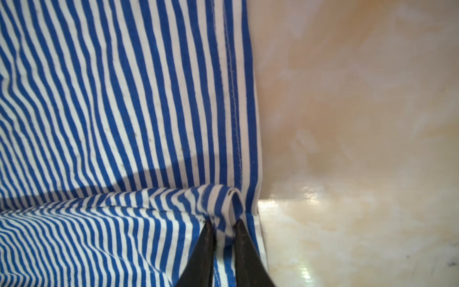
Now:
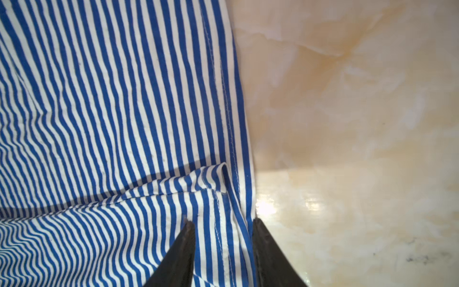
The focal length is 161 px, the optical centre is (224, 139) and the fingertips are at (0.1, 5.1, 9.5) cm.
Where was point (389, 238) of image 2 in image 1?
[430, 238]
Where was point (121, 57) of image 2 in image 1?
[91, 1]
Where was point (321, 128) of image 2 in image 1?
[355, 96]
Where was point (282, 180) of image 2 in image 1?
[298, 165]
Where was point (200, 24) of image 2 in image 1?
out of view
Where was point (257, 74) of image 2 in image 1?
[273, 21]
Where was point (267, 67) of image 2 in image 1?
[288, 10]
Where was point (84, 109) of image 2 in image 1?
[49, 74]
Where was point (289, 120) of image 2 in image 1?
[312, 86]
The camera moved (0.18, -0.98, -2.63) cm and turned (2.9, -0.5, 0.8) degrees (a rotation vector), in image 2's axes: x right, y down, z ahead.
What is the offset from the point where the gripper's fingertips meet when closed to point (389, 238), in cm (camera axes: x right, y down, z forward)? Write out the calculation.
Same point in image 1: (430, 238)
Lens distortion: small
With the camera's turn undone = (430, 238) rotated by (-2.9, 0.5, -0.8) degrees = (442, 248)
Shift in x = 442 - 389 = 53 px
Pixels from centre = 442 - 224 = 218 px
Depth = (focal length · move right - pixels from centre · move ahead) / shift = (161 · 0.18 - 218 · (-2.63)) / 53 = (28.98 - (-573.34)) / 53 = 602.32 / 53 = 11.4 cm
Right of the camera ≈ 11.7 cm
Down from the camera ≈ 6.6 cm
Offset = (right, down, depth) - fingertips = (11.7, 6.6, 11.4) - (0.1, 5.1, 9.5) = (11.6, 1.5, 1.9) cm
Would the fingertips close on that exact spot? no
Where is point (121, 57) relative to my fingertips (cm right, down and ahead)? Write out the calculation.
Same point in image 1: (91, 1)
Lens distortion: small
With the camera's turn undone = (91, 1) rotated by (-2.9, 0.5, -0.8) degrees = (97, 17)
Shift in y = 17 - 57 = -40 px
Pixels from centre = 17 - 139 = -122 px
Depth = (focal length · move down - pixels from centre · move ahead) / shift = (161 · (-0.98) - (-122) · (-2.63)) / (-40) = (-157.78 - 320.86) / (-40) = -478.64 / (-40) = 12.0 cm
Right of the camera ≈ -7.7 cm
Down from the camera ≈ -5.7 cm
Offset = (right, down, depth) - fingertips = (-7.7, -5.7, 12.0) - (0.1, 5.1, 9.5) = (-7.8, -10.8, 2.5) cm
Would the fingertips close on that exact spot? no
